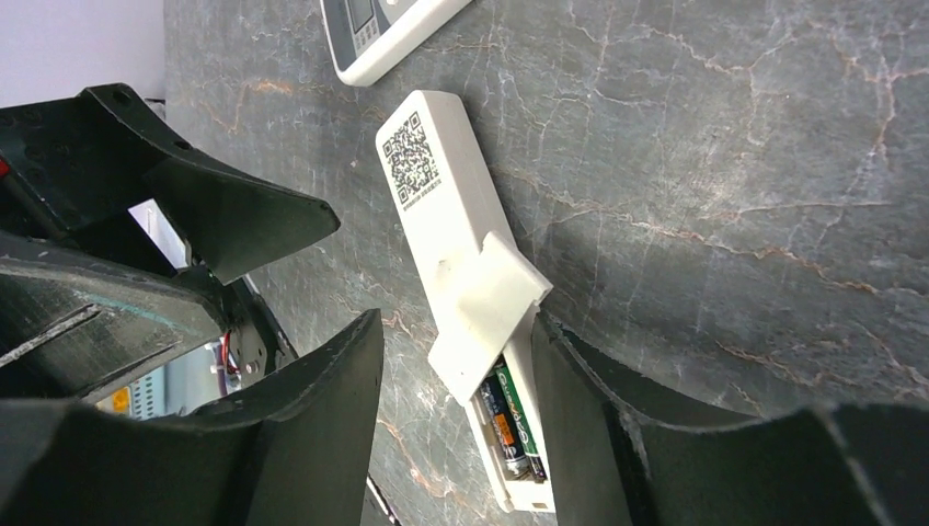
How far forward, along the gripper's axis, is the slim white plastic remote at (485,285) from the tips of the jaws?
Around 0.9 cm forward.
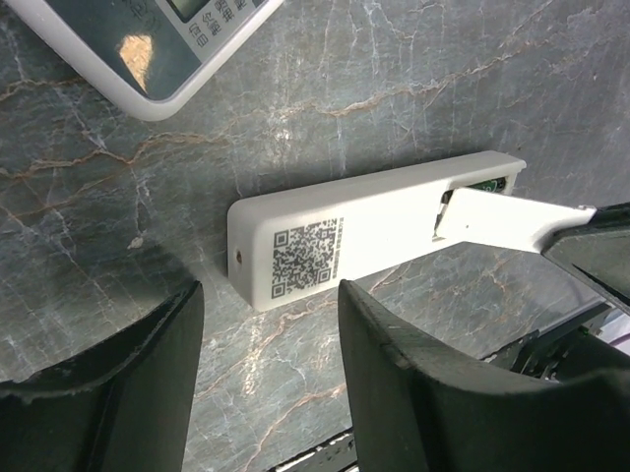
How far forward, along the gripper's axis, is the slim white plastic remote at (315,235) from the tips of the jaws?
Around 1.0 cm forward.
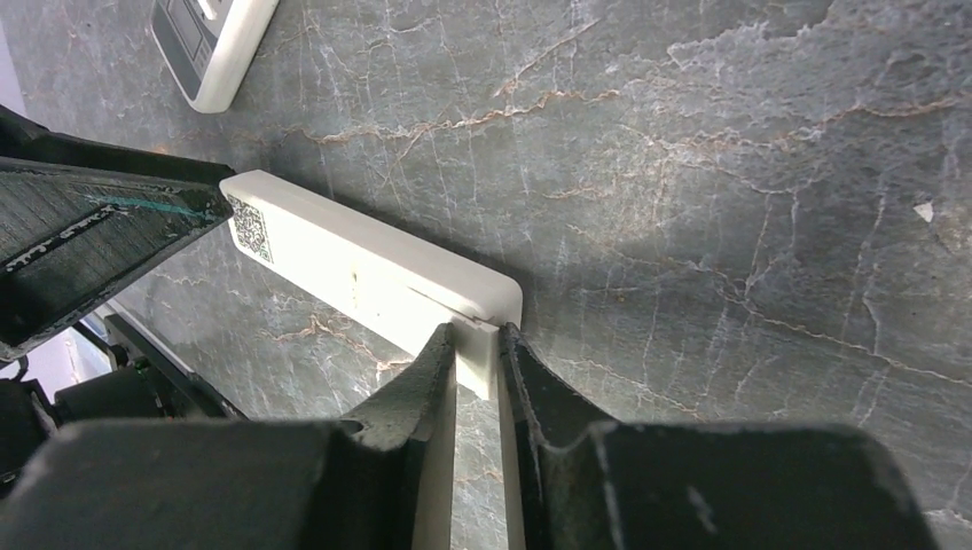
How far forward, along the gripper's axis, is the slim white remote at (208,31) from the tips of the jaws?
Around 12.3 cm forward.
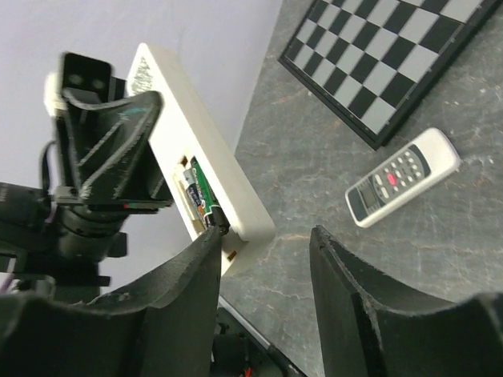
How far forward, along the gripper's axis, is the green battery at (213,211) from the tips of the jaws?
Around 0.9 cm forward.
